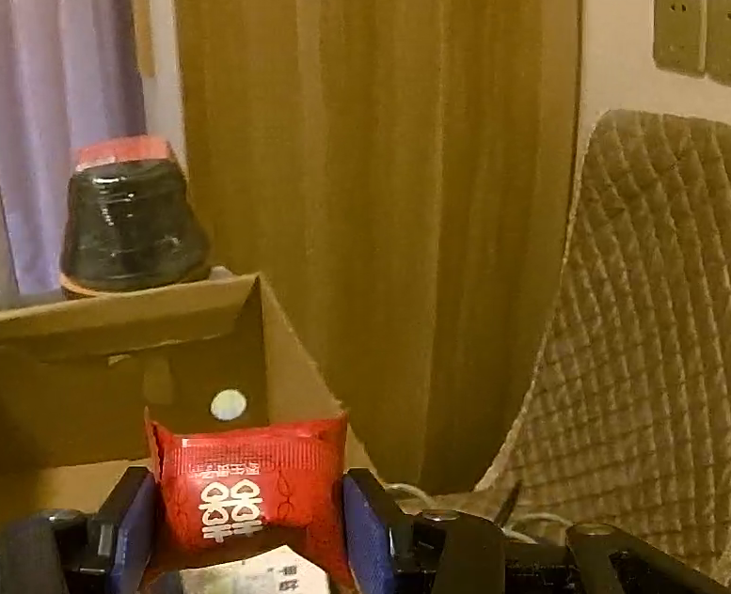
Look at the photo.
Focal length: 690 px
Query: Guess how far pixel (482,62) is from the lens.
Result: 0.805 meters
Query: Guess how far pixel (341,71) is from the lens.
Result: 0.750 meters
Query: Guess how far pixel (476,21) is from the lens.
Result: 0.780 meters
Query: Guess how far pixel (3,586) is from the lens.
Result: 0.066 meters
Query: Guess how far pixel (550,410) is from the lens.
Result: 0.874 meters
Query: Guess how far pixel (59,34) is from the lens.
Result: 1.292 meters
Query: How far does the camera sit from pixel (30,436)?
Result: 0.441 meters
